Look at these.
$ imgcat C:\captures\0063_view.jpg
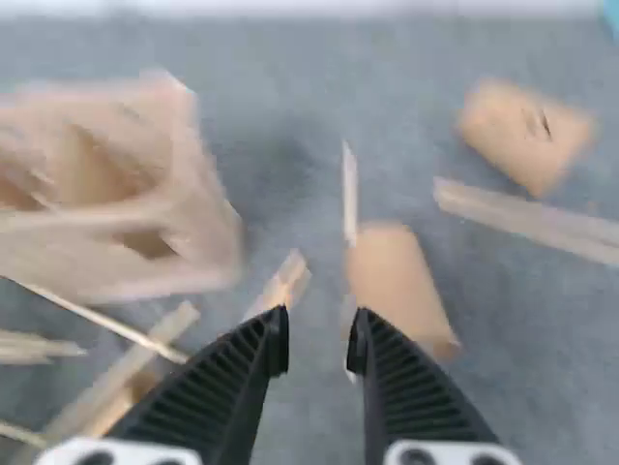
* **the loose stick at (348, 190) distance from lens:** 360 mm.
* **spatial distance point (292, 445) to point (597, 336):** 234 mm.
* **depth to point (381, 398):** 91 mm.
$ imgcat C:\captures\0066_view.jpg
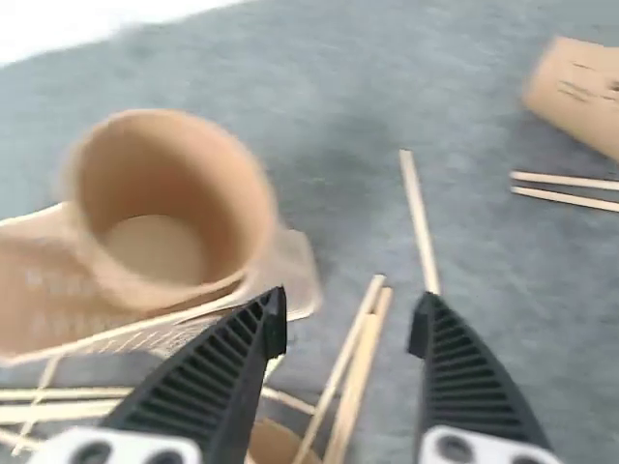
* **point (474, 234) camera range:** 331 mm.
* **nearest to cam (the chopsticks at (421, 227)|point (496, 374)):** Point (496, 374).
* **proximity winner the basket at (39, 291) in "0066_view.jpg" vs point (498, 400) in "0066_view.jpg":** Point (498, 400) in "0066_view.jpg".
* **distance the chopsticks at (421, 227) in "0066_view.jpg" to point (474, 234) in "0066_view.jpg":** 39 mm.
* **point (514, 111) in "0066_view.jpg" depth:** 346 mm.
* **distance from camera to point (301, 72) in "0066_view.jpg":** 393 mm.
